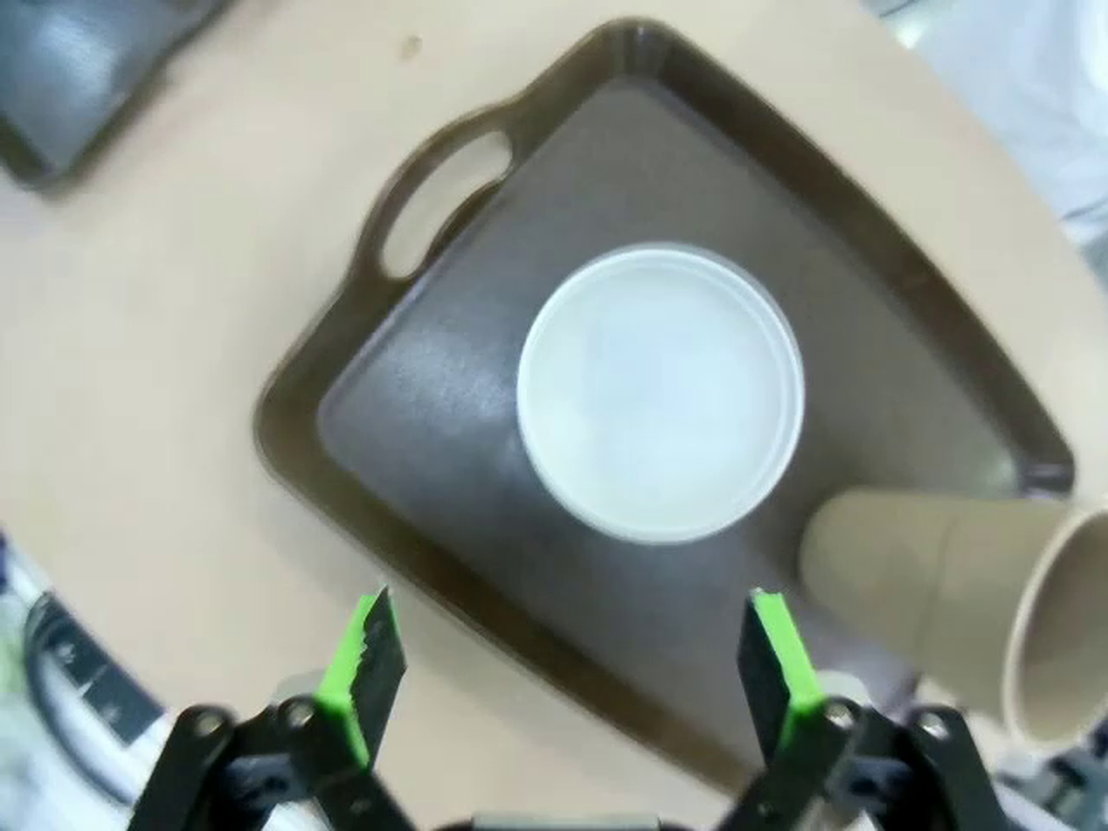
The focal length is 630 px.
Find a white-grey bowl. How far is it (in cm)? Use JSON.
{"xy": [662, 392], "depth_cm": 27.5}
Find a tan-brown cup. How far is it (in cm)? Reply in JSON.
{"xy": [944, 580], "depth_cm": 18.0}
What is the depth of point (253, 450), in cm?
27.0
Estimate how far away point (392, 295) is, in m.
0.27
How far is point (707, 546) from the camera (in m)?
0.29
